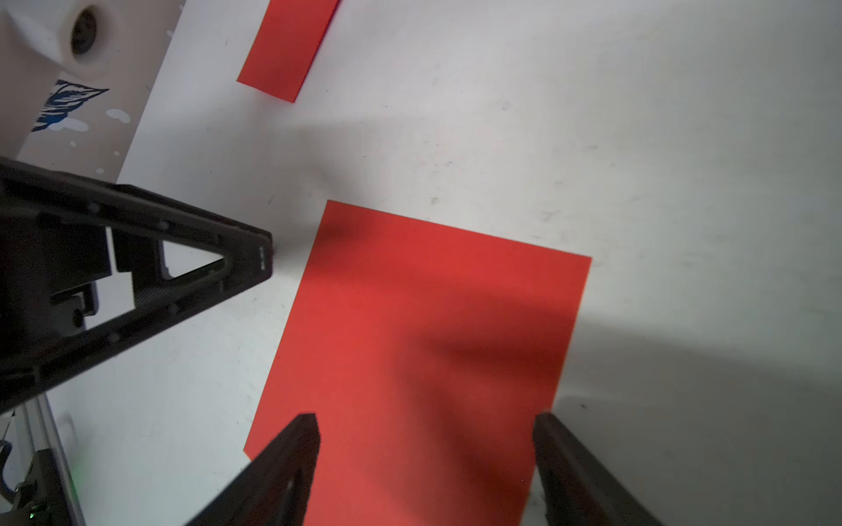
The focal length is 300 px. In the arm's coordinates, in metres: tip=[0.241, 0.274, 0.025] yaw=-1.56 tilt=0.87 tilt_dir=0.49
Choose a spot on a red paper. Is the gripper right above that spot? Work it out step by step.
Red paper: pixel (422, 349)
Where the gripper would land: (452, 415)
Gap right in the image ≈ -0.013 m
Gap up in the image ≈ 0.023 m
Image right, in the arm's axes = (cos(yaw), sin(yaw)) = (cos(-1.56), sin(-1.56)) = (0.011, -1.000)
Image up, in the arm's axes = (-sin(yaw), cos(yaw)) = (1.000, 0.011)
Move = gap right × image right + gap up × image up = -0.013 × (0.011, -1.000) + 0.023 × (1.000, 0.011) = (0.023, 0.013) m
Target = tip + move = (0.241, 0.274) + (0.023, 0.013) = (0.264, 0.287) m
Distance to move = √(0.023² + 0.013²) = 0.026 m
Lined up (within 0.02 m)? 0.026 ≥ 0.02, so no
